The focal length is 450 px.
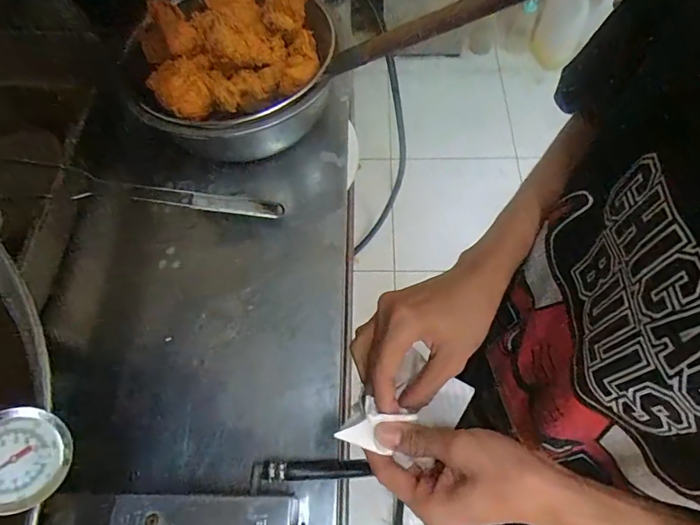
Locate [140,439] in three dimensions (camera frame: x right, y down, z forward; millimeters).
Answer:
(-254, 215, 557)

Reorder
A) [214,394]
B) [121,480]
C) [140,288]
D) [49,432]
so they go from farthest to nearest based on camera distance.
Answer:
[140,288] → [214,394] → [121,480] → [49,432]

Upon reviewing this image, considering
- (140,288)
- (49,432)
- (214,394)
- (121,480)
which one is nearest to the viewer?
(49,432)

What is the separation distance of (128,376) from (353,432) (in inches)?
16.02

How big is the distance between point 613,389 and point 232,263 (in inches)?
22.21

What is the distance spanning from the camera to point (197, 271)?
27.06 inches

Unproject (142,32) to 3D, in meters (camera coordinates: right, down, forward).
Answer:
(-0.302, -0.336, 0.663)

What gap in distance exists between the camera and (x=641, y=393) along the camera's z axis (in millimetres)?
240

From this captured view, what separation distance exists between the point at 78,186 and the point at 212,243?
19.5 centimetres

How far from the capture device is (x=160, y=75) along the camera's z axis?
2.120ft

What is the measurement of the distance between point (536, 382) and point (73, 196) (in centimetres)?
62.4

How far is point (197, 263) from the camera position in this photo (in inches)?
27.33

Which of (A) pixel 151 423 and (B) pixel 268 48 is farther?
(B) pixel 268 48

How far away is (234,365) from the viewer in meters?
0.615

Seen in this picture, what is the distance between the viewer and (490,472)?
0.284 meters

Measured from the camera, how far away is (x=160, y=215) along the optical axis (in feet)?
2.300

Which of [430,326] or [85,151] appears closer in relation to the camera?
[430,326]

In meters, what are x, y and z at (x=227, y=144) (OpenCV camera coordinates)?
(-0.186, -0.180, 0.690)

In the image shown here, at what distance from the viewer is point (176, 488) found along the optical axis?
525mm

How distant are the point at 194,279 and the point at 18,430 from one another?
1.404ft

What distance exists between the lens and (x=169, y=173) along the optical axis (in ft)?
2.334

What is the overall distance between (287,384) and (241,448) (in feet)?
0.309

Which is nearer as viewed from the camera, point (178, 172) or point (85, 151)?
point (85, 151)
